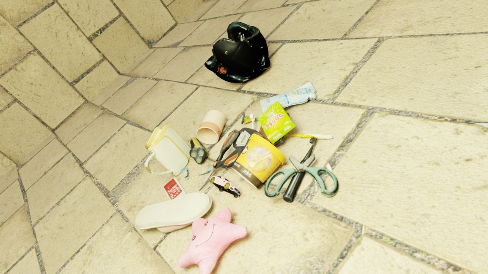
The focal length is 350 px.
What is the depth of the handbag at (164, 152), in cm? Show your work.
Edges: (166, 125), (166, 174)
Physical size parallel to the image plane ≈ 17.0 cm
Size in the image = 174 − 125 = 49 px
Depth = focal length × physical size ÷ size in the image = 350 × 17.0 ÷ 49 = 121.4 cm
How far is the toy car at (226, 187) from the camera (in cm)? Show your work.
Edges: (212, 176), (237, 197)
Physical size parallel to the image plane ≈ 9.6 cm
Size in the image = √((237 − 212)² + (197 − 176)²) = 33 px
Depth = focal length × physical size ÷ size in the image = 350 × 9.6 ÷ 33 = 101.8 cm
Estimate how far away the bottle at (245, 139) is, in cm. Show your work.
Edges: (233, 147), (260, 132)
Physical size parallel to the image plane ≈ 9.9 cm
Size in the image = √((260 − 233)² + (147 − 132)²) = 31 px
Depth = focal length × physical size ÷ size in the image = 350 × 9.9 ÷ 31 = 111.8 cm
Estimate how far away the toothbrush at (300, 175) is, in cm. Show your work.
Edges: (316, 138), (286, 201)
Physical size parallel to the image plane ≈ 18.5 cm
Size in the image = √((316 − 286)² + (201 − 138)²) = 70 px
Depth = focal length × physical size ÷ size in the image = 350 × 18.5 ÷ 70 = 92.5 cm
